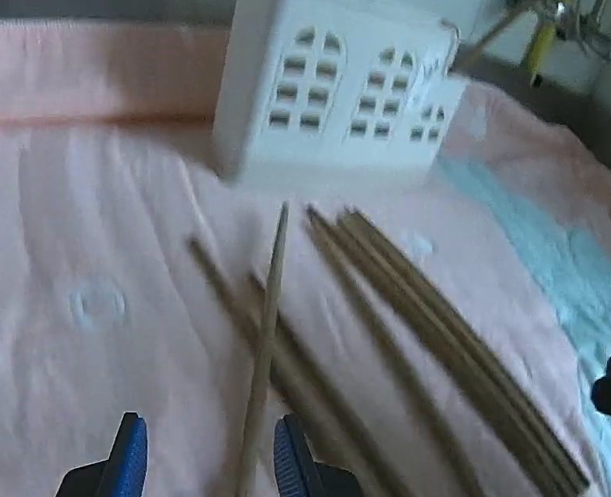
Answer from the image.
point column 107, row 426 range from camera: 16.4 centimetres
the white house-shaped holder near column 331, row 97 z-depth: 31.2 centimetres
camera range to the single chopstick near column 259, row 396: 19.8 centimetres
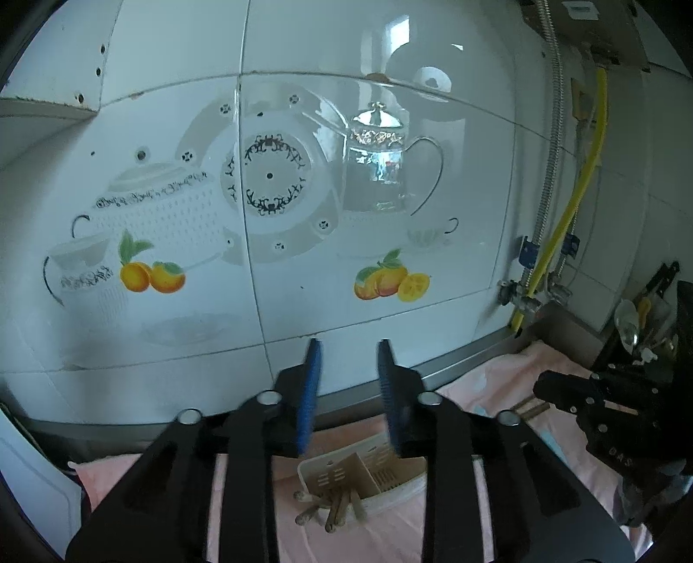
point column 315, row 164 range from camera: 20.4 centimetres
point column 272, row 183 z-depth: 19.8 centimetres
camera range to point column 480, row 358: 41.5 centimetres
